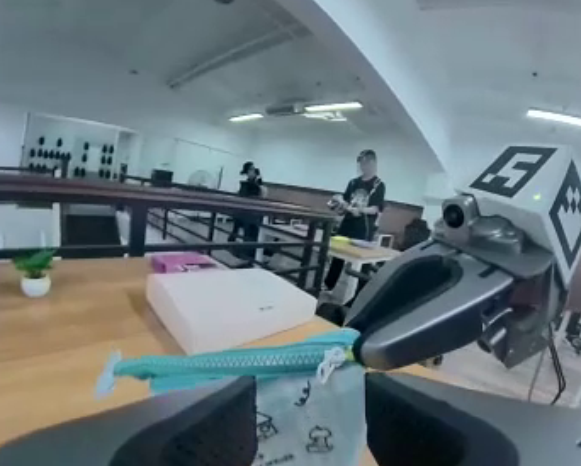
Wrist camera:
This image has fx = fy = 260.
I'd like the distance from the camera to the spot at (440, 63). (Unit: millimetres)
2923mm.
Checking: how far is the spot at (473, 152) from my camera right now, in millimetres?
3920mm.
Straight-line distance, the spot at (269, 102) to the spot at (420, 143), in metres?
3.715m.
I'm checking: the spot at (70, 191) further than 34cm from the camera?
Yes.
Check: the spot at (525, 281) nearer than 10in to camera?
Yes.
